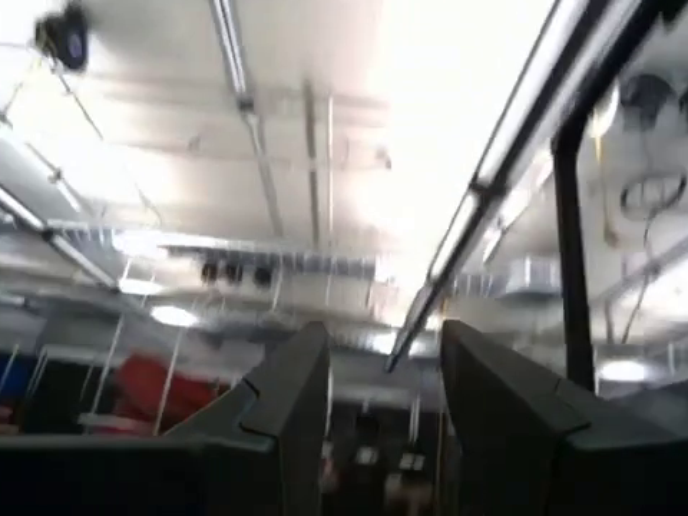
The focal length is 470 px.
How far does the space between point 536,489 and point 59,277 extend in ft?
19.455

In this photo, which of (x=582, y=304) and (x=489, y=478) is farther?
(x=582, y=304)

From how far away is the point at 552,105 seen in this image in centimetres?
155.3

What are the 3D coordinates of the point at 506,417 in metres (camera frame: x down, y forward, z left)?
(0.026, 0.074, -0.026)

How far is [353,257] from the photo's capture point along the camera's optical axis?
3.987 m

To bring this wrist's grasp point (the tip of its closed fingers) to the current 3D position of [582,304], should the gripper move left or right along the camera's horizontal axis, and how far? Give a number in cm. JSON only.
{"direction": "right", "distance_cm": 40.6}

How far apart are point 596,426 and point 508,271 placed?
3.873m

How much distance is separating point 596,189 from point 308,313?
3209 mm

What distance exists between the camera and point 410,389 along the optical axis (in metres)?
5.078

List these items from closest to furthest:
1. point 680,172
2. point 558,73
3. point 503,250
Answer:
point 558,73, point 680,172, point 503,250

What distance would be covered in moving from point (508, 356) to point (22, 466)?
0.073 m

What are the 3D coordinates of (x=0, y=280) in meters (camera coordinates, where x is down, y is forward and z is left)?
(0.243, 5.060, 3.751)

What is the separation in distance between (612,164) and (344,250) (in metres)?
2.151

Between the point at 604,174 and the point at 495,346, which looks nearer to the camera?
the point at 495,346

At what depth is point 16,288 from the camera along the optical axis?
5046 millimetres

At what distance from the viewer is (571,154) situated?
900 millimetres

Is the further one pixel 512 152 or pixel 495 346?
pixel 512 152

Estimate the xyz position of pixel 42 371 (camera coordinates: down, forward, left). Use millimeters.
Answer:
(1122, 4546, 2968)

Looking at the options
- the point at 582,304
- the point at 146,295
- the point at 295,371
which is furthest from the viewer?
the point at 146,295

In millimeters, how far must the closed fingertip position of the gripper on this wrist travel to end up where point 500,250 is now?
3647

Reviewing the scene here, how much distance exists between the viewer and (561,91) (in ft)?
4.898

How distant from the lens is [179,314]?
506.5cm

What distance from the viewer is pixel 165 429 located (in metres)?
3.423

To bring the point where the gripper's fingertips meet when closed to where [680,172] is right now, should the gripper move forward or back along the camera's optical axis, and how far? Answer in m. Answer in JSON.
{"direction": "forward", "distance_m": 2.180}

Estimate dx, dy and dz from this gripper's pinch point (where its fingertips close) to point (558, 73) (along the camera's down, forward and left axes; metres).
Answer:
(-0.596, 1.329, -0.659)

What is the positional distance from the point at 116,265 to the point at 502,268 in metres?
3.751

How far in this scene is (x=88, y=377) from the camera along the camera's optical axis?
4.612m
